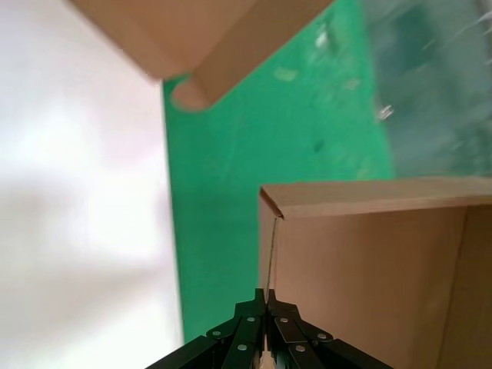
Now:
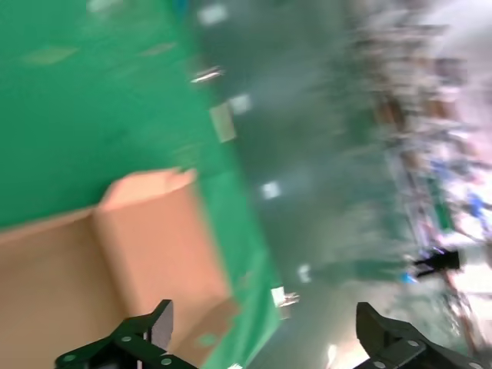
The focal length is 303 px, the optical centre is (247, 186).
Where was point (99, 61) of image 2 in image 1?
[316, 84]
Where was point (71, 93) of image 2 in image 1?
[297, 105]
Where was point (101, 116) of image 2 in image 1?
[312, 128]
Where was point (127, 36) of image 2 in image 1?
[335, 68]
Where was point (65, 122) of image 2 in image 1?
[291, 127]
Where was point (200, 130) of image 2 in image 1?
[377, 160]
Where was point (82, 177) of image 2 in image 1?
[295, 175]
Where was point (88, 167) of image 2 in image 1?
[300, 167]
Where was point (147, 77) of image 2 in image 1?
[345, 104]
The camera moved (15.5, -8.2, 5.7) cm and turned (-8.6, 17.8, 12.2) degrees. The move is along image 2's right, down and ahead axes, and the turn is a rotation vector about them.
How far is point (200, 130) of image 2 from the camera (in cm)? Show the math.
Match in image 1: (377, 160)
Lens distortion: small
Without the rotation = (377, 160) rotated by (8.6, -17.8, -12.2) degrees = (266, 101)
Disparity in x = 266 − 200 = 66 px
Pixels from centre = 266 − 247 = 19 px
Depth = (focal length × move right − pixels from centre × move ahead) / disparity = (303 × 15.5 − 19 × 5.7) / 66 = (4696.5 − 108.3) / 66 = 4588.2 / 66 = 69.5 cm
